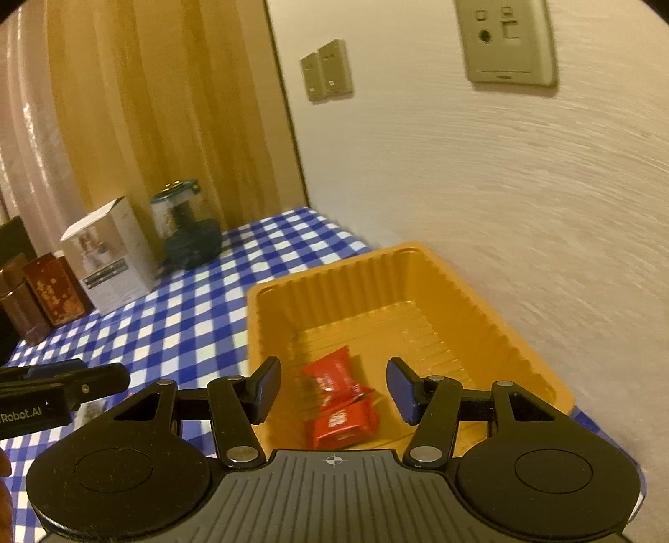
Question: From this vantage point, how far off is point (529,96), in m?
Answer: Approx. 0.159 meters

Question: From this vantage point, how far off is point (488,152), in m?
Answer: Approx. 0.224 meters

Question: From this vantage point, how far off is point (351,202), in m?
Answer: Approx. 0.527 meters

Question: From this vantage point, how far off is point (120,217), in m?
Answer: Approx. 0.487 meters

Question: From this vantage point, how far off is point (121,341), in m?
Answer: Approx. 0.429 meters

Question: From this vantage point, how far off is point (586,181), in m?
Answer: Approx. 0.150 meters

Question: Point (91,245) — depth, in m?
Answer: Approx. 0.447 meters

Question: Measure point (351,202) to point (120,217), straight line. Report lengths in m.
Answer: Approx. 0.439 meters

